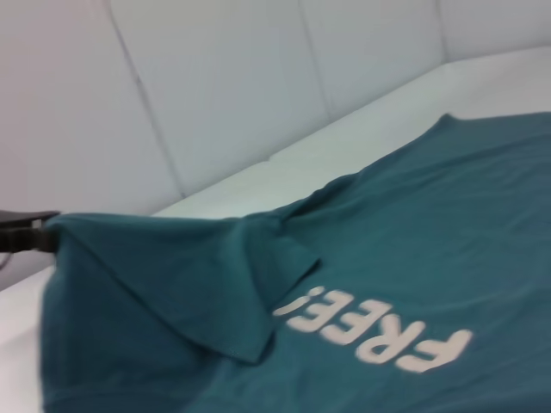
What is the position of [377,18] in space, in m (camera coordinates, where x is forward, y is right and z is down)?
(1.201, 0.222, -0.434)

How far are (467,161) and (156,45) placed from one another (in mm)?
573

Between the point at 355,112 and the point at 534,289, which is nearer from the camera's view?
the point at 534,289

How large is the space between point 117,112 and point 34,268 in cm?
29.6

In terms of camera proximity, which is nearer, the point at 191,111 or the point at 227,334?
the point at 227,334

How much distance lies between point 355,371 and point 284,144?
0.789 m

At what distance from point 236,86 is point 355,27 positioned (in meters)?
0.336

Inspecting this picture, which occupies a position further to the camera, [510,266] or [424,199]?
[424,199]

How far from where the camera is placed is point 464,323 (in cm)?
37.6

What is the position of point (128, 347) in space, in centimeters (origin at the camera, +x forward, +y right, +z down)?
(42.0, -12.1, 11.1)

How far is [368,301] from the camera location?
0.442 metres

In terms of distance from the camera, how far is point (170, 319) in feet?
1.444

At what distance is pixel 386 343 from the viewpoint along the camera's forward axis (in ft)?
1.253

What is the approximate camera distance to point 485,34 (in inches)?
47.89

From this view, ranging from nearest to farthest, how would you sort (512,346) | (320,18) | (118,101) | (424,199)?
(512,346) → (424,199) → (118,101) → (320,18)

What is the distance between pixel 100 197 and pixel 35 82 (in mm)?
211

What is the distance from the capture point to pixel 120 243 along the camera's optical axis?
1.436 ft

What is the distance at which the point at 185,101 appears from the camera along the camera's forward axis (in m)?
0.975

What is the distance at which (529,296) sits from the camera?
0.378 meters

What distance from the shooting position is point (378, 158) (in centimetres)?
81.3

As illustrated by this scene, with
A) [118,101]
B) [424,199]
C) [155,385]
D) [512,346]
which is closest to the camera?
[512,346]

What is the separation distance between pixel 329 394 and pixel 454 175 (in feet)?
1.226

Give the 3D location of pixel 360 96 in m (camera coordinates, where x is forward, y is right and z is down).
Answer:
(1.214, 0.185, -0.259)
